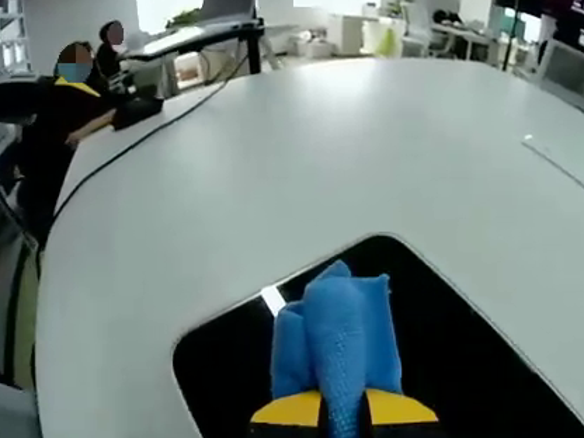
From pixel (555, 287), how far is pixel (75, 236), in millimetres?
414 mm.
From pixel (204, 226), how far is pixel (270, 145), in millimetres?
127 mm.
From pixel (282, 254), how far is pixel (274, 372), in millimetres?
86 mm.
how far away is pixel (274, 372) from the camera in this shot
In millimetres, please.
118 mm.
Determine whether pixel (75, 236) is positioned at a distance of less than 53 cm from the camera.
Yes.
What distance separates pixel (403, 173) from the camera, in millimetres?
252 mm.
